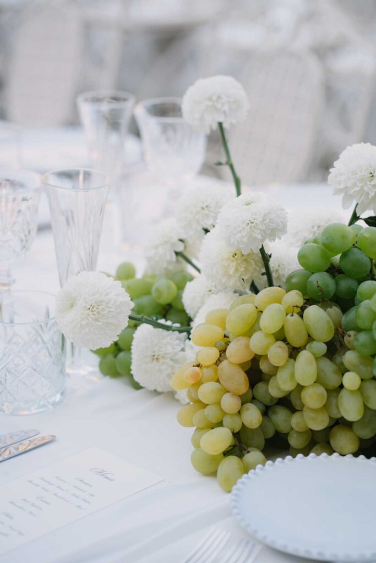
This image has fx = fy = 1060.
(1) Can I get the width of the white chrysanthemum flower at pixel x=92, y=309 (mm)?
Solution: roughly 54 mm
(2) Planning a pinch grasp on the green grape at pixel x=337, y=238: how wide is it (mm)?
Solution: Just about 22 mm.
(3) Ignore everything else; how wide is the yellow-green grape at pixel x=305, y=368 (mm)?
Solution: It measures about 15 mm.
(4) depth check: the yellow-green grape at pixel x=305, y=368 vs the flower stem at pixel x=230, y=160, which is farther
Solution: Farther: the flower stem
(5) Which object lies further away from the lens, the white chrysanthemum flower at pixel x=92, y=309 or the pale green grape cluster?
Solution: The pale green grape cluster, by depth.
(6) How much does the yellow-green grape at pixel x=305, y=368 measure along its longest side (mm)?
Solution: About 24 mm, I think.
